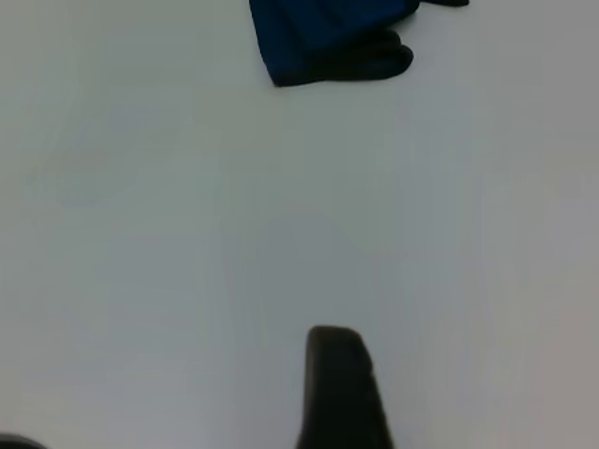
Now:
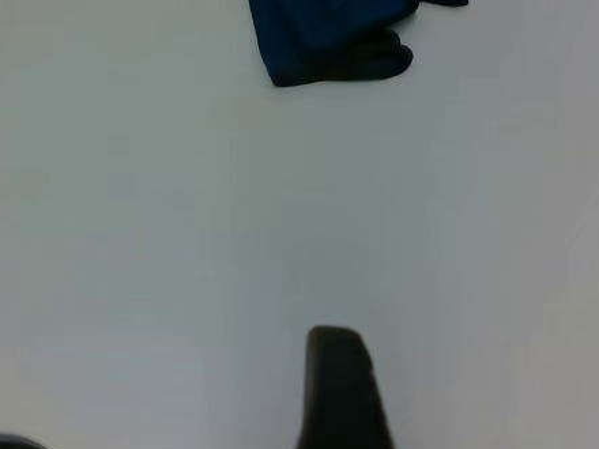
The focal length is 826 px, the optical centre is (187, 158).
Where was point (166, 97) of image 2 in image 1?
[166, 96]
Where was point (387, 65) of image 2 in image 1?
[388, 65]
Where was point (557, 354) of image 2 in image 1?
[558, 354]
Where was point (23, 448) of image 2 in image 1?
[24, 448]
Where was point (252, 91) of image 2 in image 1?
[252, 91]
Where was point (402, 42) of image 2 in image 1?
[402, 42]
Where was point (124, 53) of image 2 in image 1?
[124, 53]
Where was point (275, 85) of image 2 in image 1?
[275, 84]
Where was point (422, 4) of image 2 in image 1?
[423, 4]
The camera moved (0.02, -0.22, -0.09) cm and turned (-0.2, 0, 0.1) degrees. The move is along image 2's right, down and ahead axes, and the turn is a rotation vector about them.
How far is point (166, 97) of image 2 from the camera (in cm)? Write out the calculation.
In image 1: (166, 96)
Lens distortion: small
Without the rotation = (166, 96) rotated by (0.2, 0, -0.1) degrees = (166, 93)
Parallax in y = 93 − 97 = -4 px, too small to triangulate
Depth by eye ≈ 58.5 cm
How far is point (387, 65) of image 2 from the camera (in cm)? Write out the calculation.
In image 1: (388, 65)
Lens distortion: small
Without the rotation = (388, 65) rotated by (0.2, 0, -0.1) degrees = (388, 62)
Parallax in y = 62 − 65 = -3 px, too small to triangulate
Depth by eye ≈ 58.5 cm
